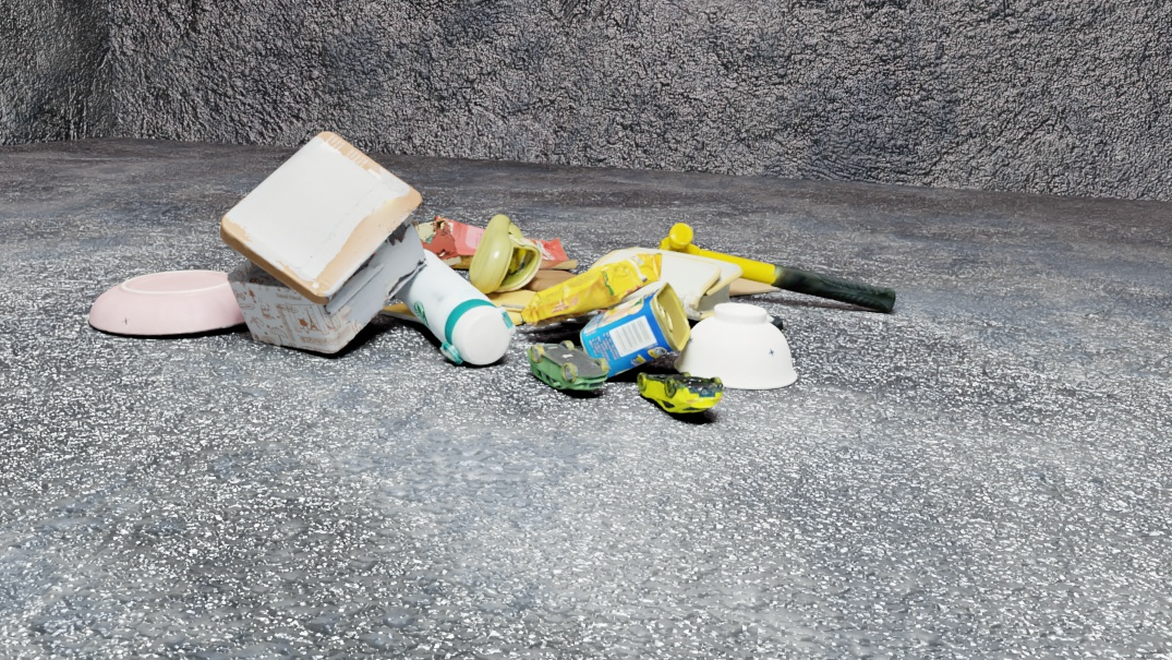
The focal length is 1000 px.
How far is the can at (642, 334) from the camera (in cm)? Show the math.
Opposite edges: (586, 353), (683, 305)
Physical span parallel to the image plane ≈ 10.3 cm
Span in the image = √((683 - 586)² + (353 - 305)²) = 108 px
Distance = focal length × physical span / span in the image = 1000 × 10.3 / 108 = 95.4 cm
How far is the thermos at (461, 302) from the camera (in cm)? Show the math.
Opposite edges: (407, 281), (502, 356)
Physical span parallel to the image plane ≈ 12.8 cm
Span in the image = √((502 - 407)² + (356 - 281)²) = 121 px
Distance = focal length × physical span / span in the image = 1000 × 12.8 / 121 = 105.8 cm
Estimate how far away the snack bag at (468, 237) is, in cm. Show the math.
Opposite edges: (420, 236), (576, 265)
Physical span parallel to the image plane ≈ 23.3 cm
Span in the image = √((576 - 420)² + (265 - 236)²) = 159 px
Distance = focal length × physical span / span in the image = 1000 × 23.3 / 159 = 146.5 cm
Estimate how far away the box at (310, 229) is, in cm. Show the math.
Opposite edges: (405, 183), (252, 336)
Physical span parallel to the image plane ≈ 21.9 cm
Span in the image = √((405 - 252)² + (336 - 183)²) = 216 px
Distance = focal length × physical span / span in the image = 1000 × 21.9 / 216 = 101.4 cm
